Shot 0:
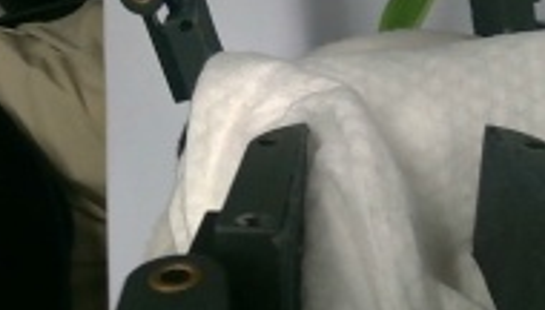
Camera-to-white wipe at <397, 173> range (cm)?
8.8
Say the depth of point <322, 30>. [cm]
24.7
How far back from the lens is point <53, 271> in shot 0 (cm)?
34.5
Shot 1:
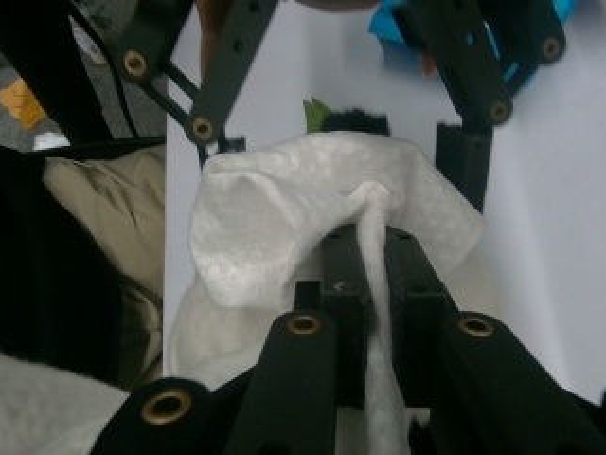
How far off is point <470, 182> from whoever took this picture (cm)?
13.7
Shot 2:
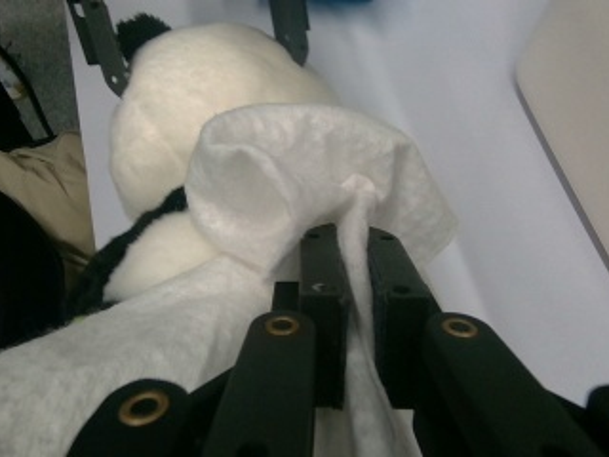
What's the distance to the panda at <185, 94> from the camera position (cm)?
16.0
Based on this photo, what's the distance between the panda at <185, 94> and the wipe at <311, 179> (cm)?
7.3
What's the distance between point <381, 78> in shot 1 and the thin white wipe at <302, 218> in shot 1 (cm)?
22.8
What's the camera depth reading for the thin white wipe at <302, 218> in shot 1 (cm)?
9.3
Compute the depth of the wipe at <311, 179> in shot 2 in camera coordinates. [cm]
12.0
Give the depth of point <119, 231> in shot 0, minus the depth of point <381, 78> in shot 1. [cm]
-4.8
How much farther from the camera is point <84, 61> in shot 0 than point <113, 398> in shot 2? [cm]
32.2
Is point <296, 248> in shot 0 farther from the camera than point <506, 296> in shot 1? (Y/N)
N
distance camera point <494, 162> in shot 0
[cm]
8.7
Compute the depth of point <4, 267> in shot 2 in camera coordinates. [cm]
31.7
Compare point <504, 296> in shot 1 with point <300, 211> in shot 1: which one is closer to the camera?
point <300, 211> in shot 1
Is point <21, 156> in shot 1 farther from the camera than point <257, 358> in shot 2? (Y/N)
Y
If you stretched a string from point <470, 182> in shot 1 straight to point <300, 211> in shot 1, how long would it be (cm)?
7.3
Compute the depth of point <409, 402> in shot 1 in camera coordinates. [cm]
7.4
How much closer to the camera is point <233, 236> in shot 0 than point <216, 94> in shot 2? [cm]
9.1
